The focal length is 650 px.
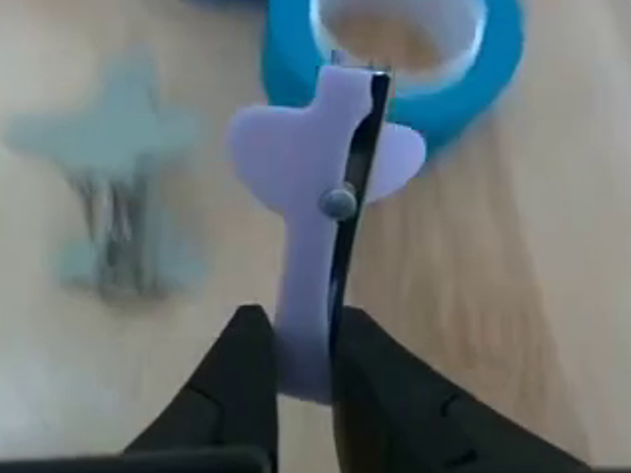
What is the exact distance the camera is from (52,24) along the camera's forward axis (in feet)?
0.551

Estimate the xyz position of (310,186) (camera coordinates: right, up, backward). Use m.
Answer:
(-0.001, 0.008, -0.100)

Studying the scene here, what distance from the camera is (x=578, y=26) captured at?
0.638 ft

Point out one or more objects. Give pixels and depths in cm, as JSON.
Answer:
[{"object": "pale lilac staple remover", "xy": [310, 200], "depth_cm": 10.0}]

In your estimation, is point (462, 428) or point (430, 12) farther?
point (430, 12)

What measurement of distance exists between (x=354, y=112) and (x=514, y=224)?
0.087 m

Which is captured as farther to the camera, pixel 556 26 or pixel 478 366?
pixel 556 26

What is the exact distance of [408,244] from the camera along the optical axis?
16.7 centimetres

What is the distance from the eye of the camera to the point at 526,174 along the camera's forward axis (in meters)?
0.178

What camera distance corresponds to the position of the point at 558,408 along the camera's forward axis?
0.529ft

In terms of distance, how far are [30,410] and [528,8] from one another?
6.79 inches

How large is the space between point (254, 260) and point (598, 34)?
0.400 feet

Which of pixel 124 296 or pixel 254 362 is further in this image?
pixel 124 296

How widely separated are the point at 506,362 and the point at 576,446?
25 millimetres

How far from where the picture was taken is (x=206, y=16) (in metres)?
0.176

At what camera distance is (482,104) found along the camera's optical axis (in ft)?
0.501

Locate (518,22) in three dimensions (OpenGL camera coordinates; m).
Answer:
(0.049, 0.052, -0.160)

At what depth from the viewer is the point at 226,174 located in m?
0.164
